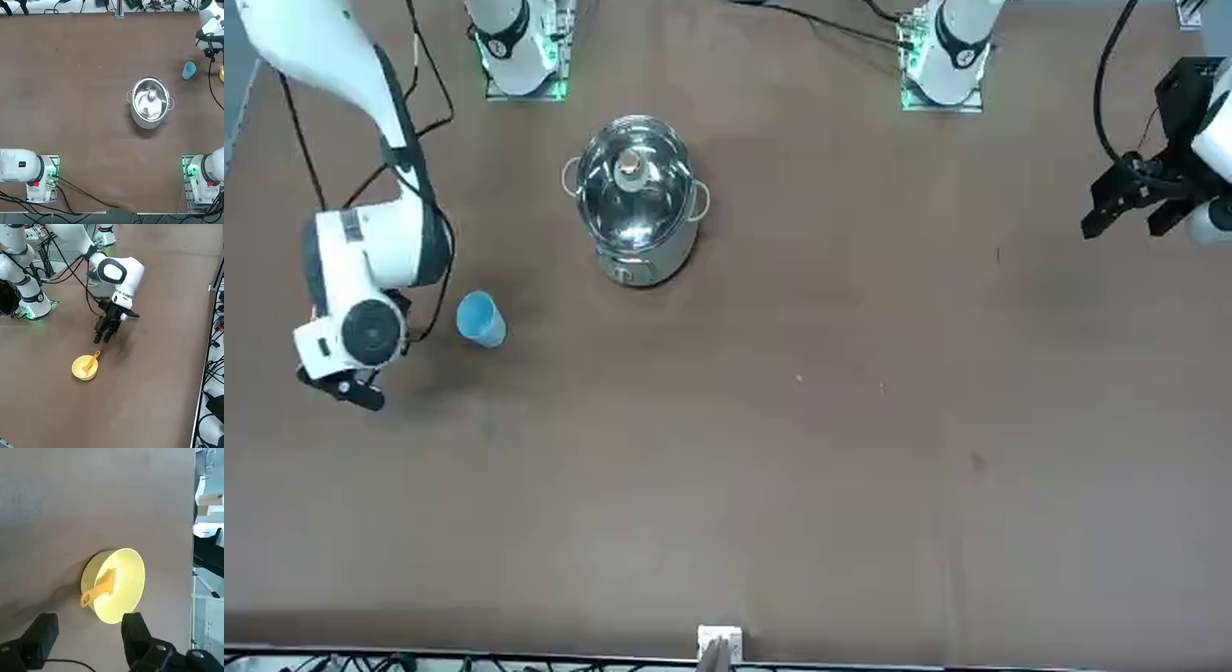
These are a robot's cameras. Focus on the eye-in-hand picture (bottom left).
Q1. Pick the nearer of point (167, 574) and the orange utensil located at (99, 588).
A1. the orange utensil located at (99, 588)

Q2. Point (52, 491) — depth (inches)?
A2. 9in

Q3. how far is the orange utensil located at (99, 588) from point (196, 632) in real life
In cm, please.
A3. 308cm

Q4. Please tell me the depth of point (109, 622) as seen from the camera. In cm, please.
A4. 27cm

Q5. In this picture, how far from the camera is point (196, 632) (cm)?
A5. 281cm

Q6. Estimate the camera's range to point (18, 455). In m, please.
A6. 0.19m

